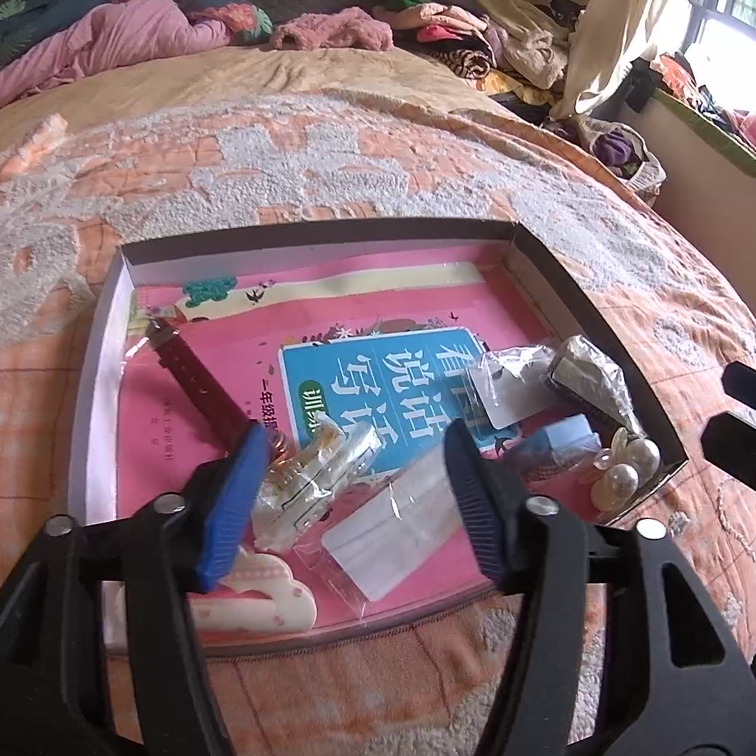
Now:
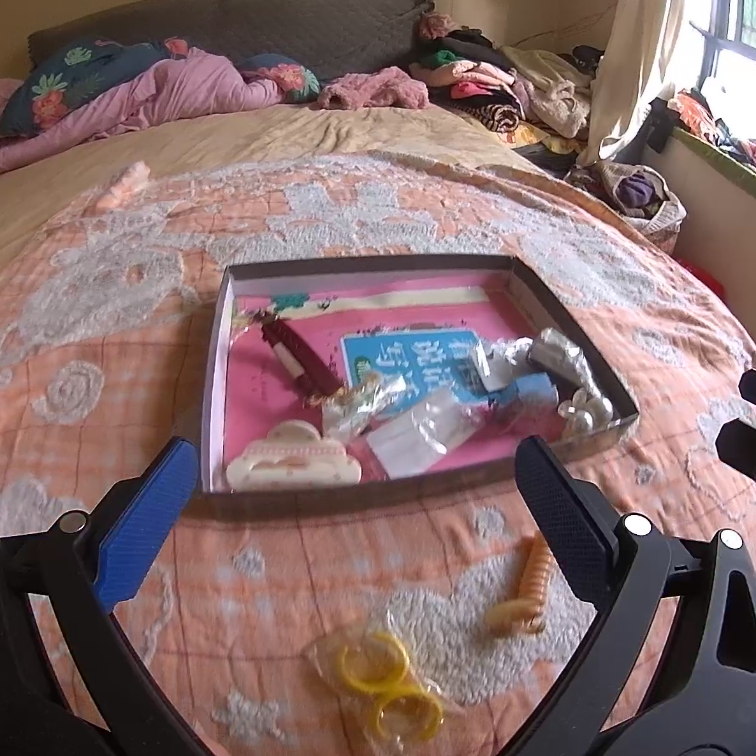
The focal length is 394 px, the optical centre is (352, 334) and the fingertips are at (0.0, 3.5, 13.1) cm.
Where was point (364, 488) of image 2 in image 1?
[324, 637]
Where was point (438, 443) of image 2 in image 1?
[430, 533]
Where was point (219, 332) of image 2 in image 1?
[101, 350]
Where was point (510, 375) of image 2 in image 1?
[525, 404]
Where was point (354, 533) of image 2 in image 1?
[314, 668]
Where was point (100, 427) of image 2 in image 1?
out of view
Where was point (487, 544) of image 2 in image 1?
[496, 659]
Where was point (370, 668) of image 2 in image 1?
out of view
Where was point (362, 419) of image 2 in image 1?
[312, 512]
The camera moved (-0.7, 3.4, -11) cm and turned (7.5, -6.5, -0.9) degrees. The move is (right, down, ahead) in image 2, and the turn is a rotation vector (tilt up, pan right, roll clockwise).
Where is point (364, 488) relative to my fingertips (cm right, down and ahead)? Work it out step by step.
In image 1: (324, 637)
Lens distortion: too large to triangulate
Estimated depth: about 20.1 cm
Right of the camera: about 0.6 cm
Down from the camera: about 8.3 cm
From the fingertips = (right, down, depth) - fingertips = (0.6, 8.3, 20.1) - (0.0, 3.5, 13.1) = (0.6, 4.8, 7.0) cm
Is that point where the fingertips would close? no
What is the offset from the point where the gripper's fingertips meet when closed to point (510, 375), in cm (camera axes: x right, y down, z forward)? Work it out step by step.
In image 1: (525, 404)
Lens distortion: large, but it mostly cancels out here
Corrected for the turn = (525, 404) rotated by (-7.5, 6.5, 0.9) degrees = (587, 468)
Parallax in y = 468 - 375 = 93 px
Pixels from centre = 468 - 334 = 134 px
Depth = (focal length * move down - pixels from centre * move ahead) / parallax = (394 * 3.4 - 134 * (-11)) / 93 = (1339.6 - (-1474)) / 93 = 2813.6 / 93 = 30.3 cm
Right of the camera: about 12.8 cm
Down from the camera: about 3.4 cm
From the fingertips = (right, down, depth) - fingertips = (12.8, 3.4, 30.3) - (0.0, 3.5, 13.1) = (12.8, -0.1, 17.2) cm
Is that point where the fingertips would close? no
